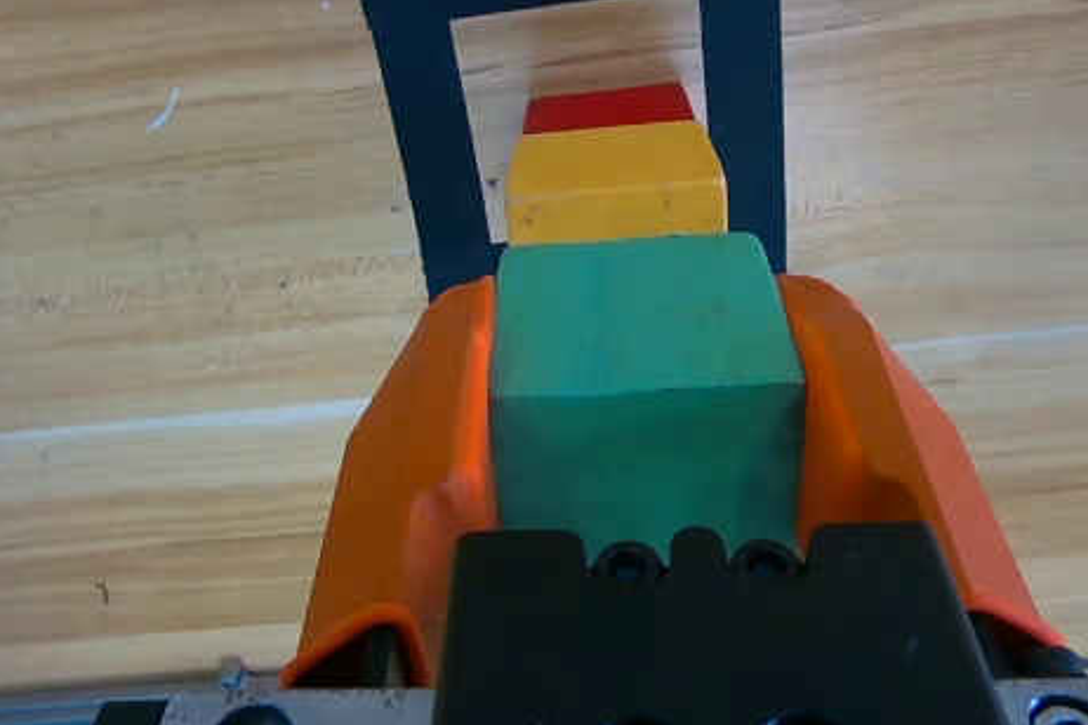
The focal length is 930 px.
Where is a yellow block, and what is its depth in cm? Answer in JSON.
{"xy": [644, 180], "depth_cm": 16.8}
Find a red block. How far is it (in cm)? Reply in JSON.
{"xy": [655, 102], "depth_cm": 22.5}
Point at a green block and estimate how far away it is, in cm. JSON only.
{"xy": [644, 363], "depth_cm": 12.0}
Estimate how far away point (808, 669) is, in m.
0.068
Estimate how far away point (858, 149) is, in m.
0.245
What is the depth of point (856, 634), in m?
0.071
